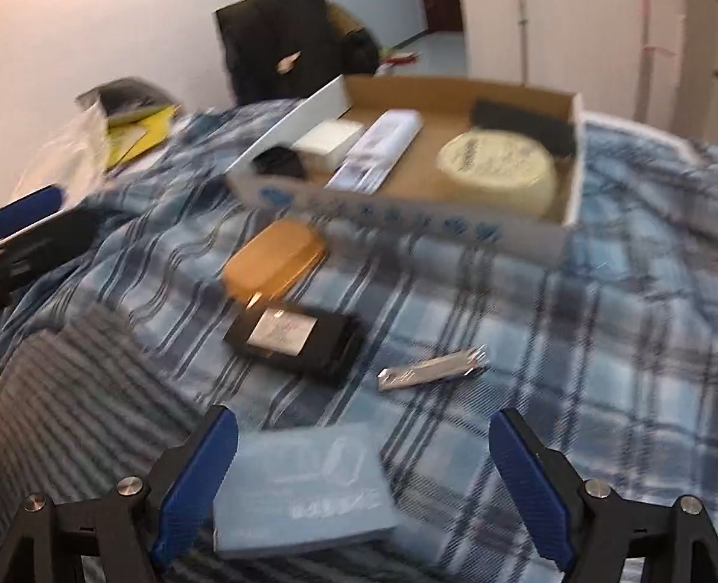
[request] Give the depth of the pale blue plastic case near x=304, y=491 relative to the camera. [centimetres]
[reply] 11.3 cm
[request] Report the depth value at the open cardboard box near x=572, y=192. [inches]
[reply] 6.8 in
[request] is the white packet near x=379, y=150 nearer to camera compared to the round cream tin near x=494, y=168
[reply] nope
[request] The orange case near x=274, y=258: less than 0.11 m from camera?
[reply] nope
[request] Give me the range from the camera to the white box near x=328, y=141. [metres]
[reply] 0.292 m
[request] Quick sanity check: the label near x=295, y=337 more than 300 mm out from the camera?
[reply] nope
